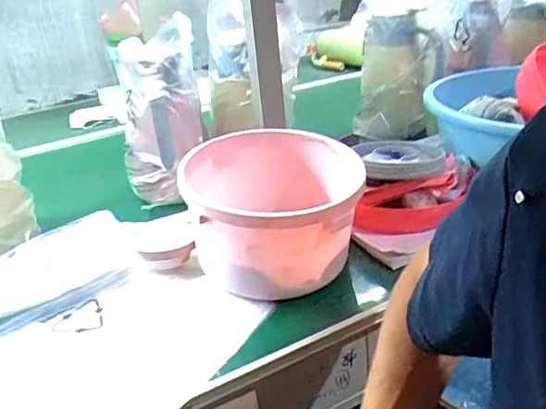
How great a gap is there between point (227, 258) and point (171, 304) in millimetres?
126

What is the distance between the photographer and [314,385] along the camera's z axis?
629 millimetres

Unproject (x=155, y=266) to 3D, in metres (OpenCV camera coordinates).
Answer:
(-0.146, 0.078, 0.662)

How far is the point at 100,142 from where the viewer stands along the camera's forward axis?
3.965 feet

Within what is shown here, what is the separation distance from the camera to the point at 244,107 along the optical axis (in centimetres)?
89.0

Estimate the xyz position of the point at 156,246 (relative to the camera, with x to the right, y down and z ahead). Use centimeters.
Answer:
(-17.0, 6.2, 77.3)

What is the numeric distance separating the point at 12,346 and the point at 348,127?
1002 mm

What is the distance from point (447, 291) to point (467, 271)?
0.027 metres

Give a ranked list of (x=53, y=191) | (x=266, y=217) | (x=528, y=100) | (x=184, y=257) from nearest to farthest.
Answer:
(x=266, y=217), (x=184, y=257), (x=528, y=100), (x=53, y=191)

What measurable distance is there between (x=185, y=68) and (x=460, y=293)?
1.820ft

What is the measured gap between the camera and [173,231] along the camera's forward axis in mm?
782

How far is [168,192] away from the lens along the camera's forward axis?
34.08 inches

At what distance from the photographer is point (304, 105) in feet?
4.266

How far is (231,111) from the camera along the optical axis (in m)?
0.884

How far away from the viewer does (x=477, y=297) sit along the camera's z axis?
0.314 m

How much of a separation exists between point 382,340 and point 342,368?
0.206 metres

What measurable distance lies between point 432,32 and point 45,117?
3.283 ft

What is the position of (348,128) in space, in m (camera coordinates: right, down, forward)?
(0.202, -0.204, 1.413)

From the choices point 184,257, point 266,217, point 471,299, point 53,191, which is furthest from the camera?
point 53,191

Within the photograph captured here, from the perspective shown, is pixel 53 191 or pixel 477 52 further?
pixel 53 191

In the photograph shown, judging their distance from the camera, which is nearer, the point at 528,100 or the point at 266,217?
the point at 266,217

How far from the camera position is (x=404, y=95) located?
1.056 m

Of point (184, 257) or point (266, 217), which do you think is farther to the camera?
point (184, 257)
